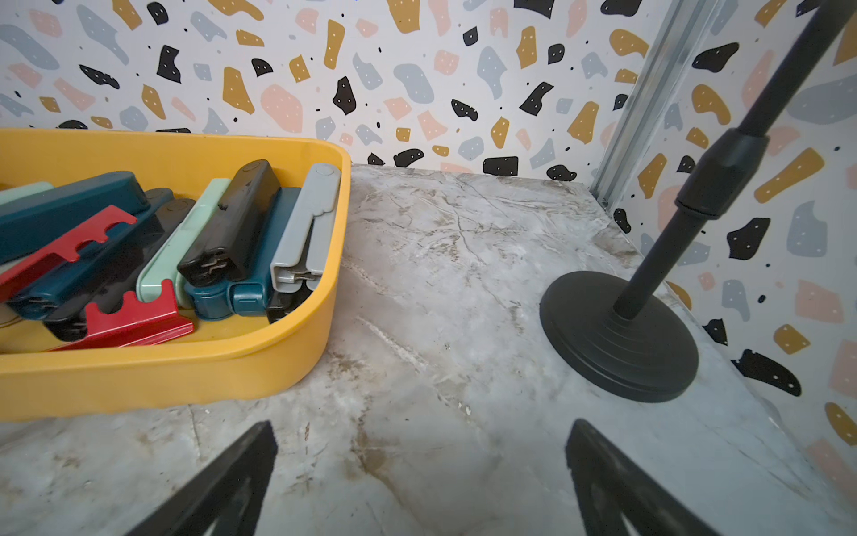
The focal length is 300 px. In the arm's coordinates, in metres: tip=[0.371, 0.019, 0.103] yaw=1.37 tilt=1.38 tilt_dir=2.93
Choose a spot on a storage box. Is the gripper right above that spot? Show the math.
Storage box: pixel (162, 376)
Spot straight below the gripper: (410, 526)
Error right in the image ≈ -0.127 m
Error up in the image ≈ 0.042 m
Image right, in the arm's axes = (cos(yaw), sin(yaw)) = (cos(1.37), sin(1.37)) = (0.199, 0.980)
Image up, in the arm's axes = (-sin(yaw), cos(yaw)) = (-0.980, 0.199)
Move = error right · image right + error up · image up = -0.127 · (0.199, 0.980) + 0.042 · (-0.980, 0.199) = (-0.066, -0.116) m
New position = tip + move = (0.371, 0.019) + (-0.066, -0.116) = (0.305, -0.097) m
Length of the move = √((-0.066)² + (-0.116)²) = 0.133 m
Lined up (within 0.02 m)? 0.133 ≥ 0.02, so no
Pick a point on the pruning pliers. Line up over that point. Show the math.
Pruning pliers: pixel (231, 223)
Spot straight below the gripper: (410, 526)
Error right in the image ≈ -0.141 m
Error up in the image ≈ 0.147 m
Image right, in the arm's axes = (cos(yaw), sin(yaw)) = (cos(1.37), sin(1.37)) = (0.199, 0.980)
Image up, in the arm's axes = (-sin(yaw), cos(yaw)) = (-0.980, 0.199)
Move = error right · image right + error up · image up = -0.141 · (0.199, 0.980) + 0.147 · (-0.980, 0.199) = (-0.172, -0.109) m
New position = tip + move = (0.371, 0.019) + (-0.172, -0.109) = (0.199, -0.090) m
Length of the move = √((-0.172)² + (-0.109)²) = 0.204 m
Already lined up (within 0.02 m)? 0.204 ≥ 0.02, so no
